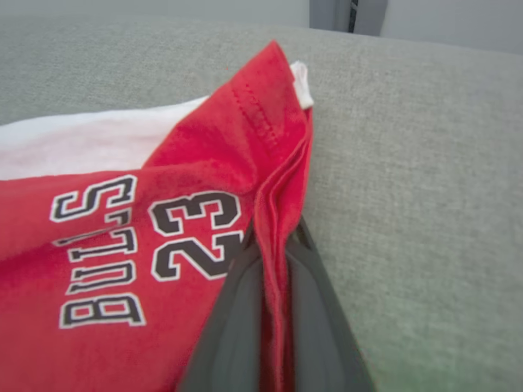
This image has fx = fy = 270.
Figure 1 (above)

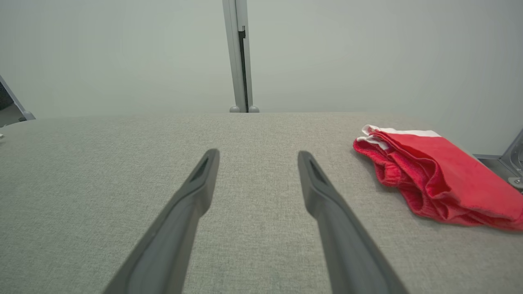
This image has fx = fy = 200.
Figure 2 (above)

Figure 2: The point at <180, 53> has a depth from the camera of six hundred forty-five millimetres.
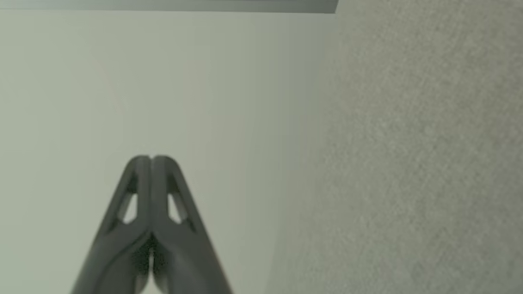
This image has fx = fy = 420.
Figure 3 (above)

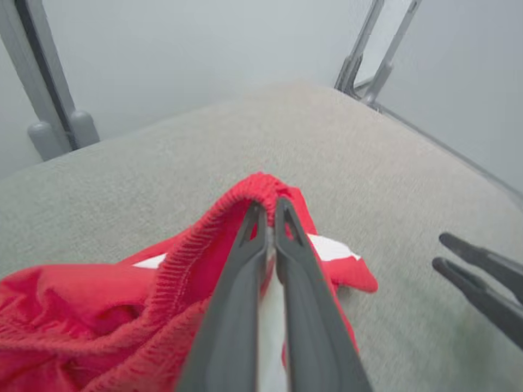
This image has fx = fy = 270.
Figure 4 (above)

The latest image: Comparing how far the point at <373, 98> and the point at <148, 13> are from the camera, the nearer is the point at <148, 13>.
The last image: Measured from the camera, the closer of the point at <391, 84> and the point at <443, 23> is the point at <443, 23>.
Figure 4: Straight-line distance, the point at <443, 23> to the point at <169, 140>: eight hundred ninety-six millimetres.
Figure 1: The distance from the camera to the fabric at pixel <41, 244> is ninety-three millimetres.
